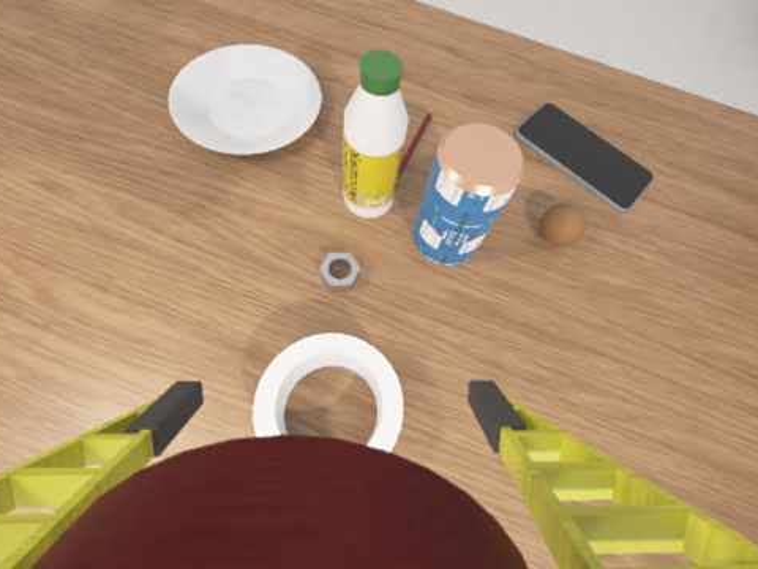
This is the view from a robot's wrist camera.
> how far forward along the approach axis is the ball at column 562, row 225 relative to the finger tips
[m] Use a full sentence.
The approach depth from the fingertips to the ball at column 562, row 225 is about 0.243 m.
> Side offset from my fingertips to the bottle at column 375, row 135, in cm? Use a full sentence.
Taken left-right from the claw, the bottle at column 375, row 135 is located 1.7 cm to the right.
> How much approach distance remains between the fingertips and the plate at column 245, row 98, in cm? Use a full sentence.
Counting only the direction the gripper points, the plate at column 245, row 98 is ahead of the jaw tips by 35.1 cm.
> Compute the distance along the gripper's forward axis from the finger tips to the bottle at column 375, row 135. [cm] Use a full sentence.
The remaining forward travel before the fingers are even with the bottle at column 375, row 135 is 18.9 cm.
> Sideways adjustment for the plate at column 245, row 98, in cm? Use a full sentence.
For the fingers to line up with the plate at column 245, row 98, the hand should shift 12.4 cm to the left.
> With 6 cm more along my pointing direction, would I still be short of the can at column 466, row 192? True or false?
true
